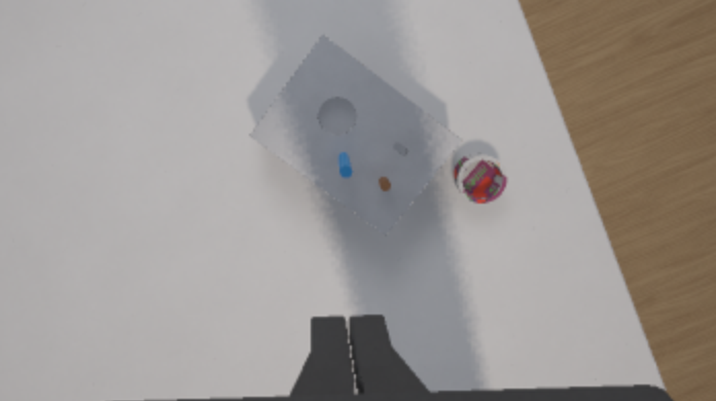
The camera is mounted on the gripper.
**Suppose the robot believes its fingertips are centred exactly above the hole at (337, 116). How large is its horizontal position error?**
1.4 in

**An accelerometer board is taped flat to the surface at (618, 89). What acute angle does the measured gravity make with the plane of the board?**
90 deg

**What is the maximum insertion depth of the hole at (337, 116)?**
0.3 in

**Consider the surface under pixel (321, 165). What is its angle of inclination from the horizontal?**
0 deg

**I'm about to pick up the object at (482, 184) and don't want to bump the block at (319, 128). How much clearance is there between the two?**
0.8 in

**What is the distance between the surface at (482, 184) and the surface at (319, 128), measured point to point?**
6.0 in

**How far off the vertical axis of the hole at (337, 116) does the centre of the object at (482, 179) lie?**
5.1 in

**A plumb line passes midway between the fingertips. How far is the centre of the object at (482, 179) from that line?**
4.7 in

